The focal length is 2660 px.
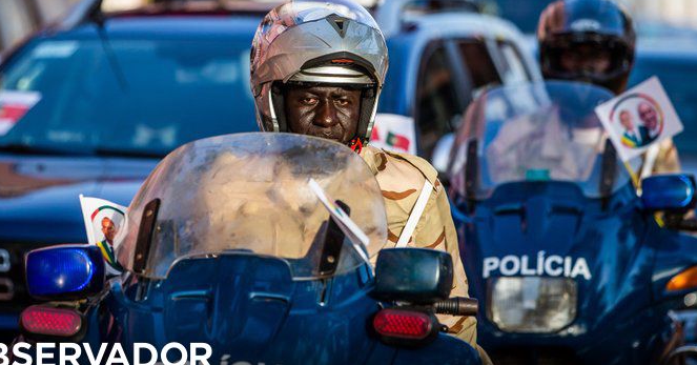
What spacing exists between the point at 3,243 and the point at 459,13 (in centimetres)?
505

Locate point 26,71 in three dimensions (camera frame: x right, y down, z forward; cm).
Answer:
(-153, -53, 1259)

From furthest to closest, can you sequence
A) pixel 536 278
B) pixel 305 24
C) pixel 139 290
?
pixel 536 278 → pixel 305 24 → pixel 139 290

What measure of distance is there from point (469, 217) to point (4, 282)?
1.94 metres

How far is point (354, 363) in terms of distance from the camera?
17.9 ft

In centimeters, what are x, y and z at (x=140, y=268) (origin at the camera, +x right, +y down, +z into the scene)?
(-46, 19, 581)

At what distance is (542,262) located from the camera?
919 centimetres

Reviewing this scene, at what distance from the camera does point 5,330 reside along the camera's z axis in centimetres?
1034

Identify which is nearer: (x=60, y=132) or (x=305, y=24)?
(x=305, y=24)

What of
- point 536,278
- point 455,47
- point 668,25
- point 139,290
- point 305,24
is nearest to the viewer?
point 139,290

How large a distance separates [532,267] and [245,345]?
3.89 meters

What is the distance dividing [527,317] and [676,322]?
75 centimetres

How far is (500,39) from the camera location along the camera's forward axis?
15181mm

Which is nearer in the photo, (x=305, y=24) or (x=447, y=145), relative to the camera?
(x=305, y=24)

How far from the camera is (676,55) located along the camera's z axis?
703 inches

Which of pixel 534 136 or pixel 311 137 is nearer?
pixel 311 137

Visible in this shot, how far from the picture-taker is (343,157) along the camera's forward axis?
6103 mm

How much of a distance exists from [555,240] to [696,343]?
1.09m

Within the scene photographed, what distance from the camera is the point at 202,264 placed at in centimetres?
564

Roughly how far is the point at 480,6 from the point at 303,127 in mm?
8645

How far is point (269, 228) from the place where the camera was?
5752mm

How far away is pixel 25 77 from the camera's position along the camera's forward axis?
493 inches

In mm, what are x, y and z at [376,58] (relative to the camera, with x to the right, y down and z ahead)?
(78, -341, 7304)
